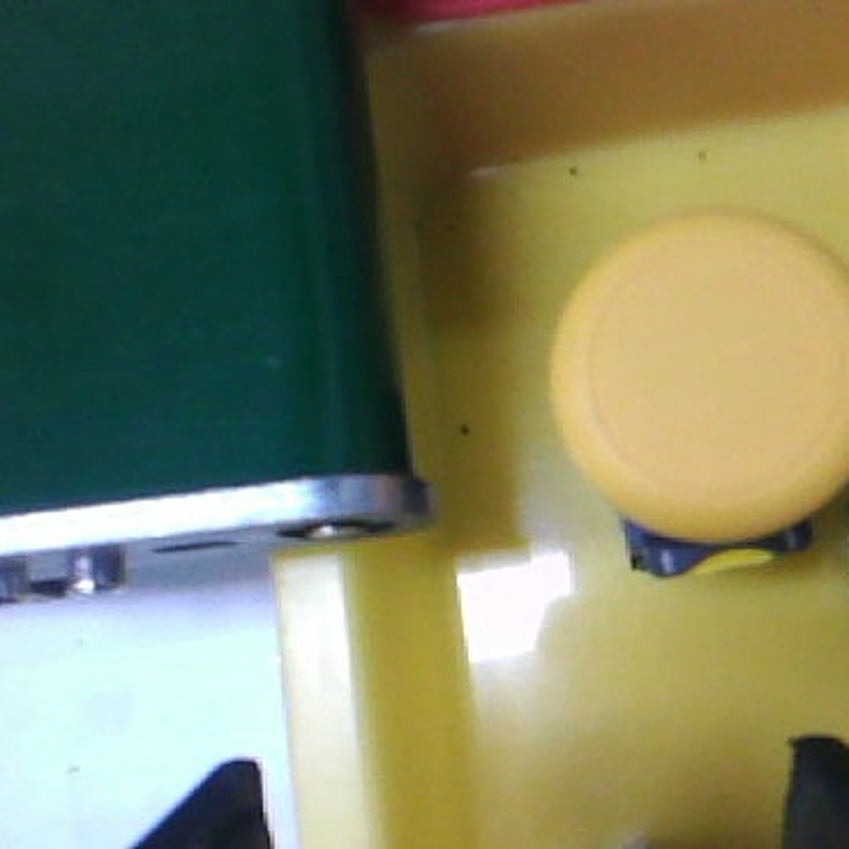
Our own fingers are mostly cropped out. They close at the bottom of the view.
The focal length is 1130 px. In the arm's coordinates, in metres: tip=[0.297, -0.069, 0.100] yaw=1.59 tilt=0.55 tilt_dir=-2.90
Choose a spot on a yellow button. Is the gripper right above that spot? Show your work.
Yellow button: at (718, 358)
Spot straight below the gripper: (603, 790)
Gap right in the picture ≈ 0.022 m
Gap up in the picture ≈ 0.051 m
Picture right, in the arm's axes = (cos(yaw), sin(yaw)) = (cos(1.59), sin(1.59)) = (-0.019, 1.000)
Picture up, in the arm's axes = (-sin(yaw), cos(yaw)) = (-1.000, -0.019)
Move = gap right · picture right + gap up · picture up = 0.022 · (-0.019, 1.000) + 0.051 · (-1.000, -0.019) = (-0.051, 0.021) m
Target = tip + move = (0.297, -0.069) + (-0.051, 0.021) = (0.246, -0.048) m
Length of the move = √((-0.051)² + 0.021²) = 0.055 m
Lined up (within 0.02 m)? 0.055 ≥ 0.02, so no
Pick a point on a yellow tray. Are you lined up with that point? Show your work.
Yellow tray: at (513, 704)
Spot straight below the gripper: (603, 790)
Gap right in the picture ≈ -0.015 m
Gap up in the picture ≈ 0.015 m
Picture right, in the arm's axes = (cos(yaw), sin(yaw)) = (cos(1.59), sin(1.59)) = (-0.019, 1.000)
Picture up, in the arm's axes = (-sin(yaw), cos(yaw)) = (-1.000, -0.019)
Move = gap right · picture right + gap up · picture up = -0.015 · (-0.019, 1.000) + 0.015 · (-1.000, -0.019) = (-0.015, -0.015) m
Target = tip + move = (0.297, -0.069) + (-0.015, -0.015) = (0.282, -0.084) m
Length of the move = √((-0.015)² + (-0.015)²) = 0.021 m
Lined up (within 0.02 m)? 0.021 ≥ 0.02, so no
